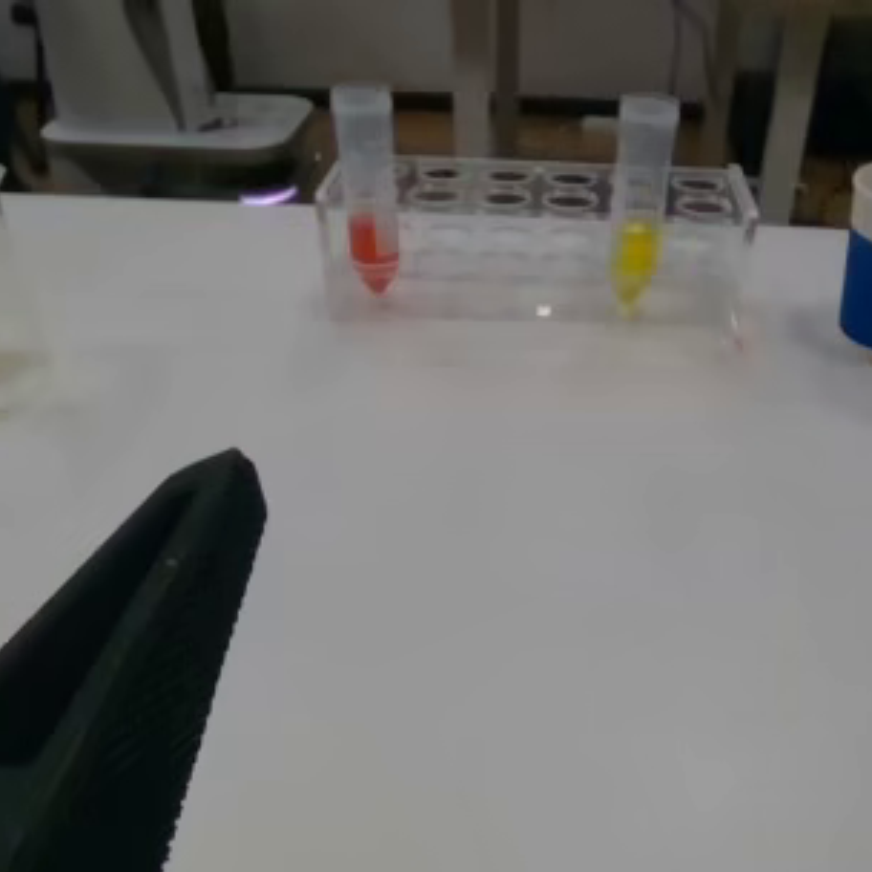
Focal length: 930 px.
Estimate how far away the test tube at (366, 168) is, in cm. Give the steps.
Physical span ≈ 10.9 cm
Edge pixels: (361, 86), (375, 292)
Span in pixels = √((375 - 361)² + (292 - 86)²) = 206 px
Distance from the camera = focal length × physical span / span in pixels = 930 × 10.9 / 206 = 49.2 cm
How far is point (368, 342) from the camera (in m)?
0.529
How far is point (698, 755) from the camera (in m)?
0.318
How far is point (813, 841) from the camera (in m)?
0.295
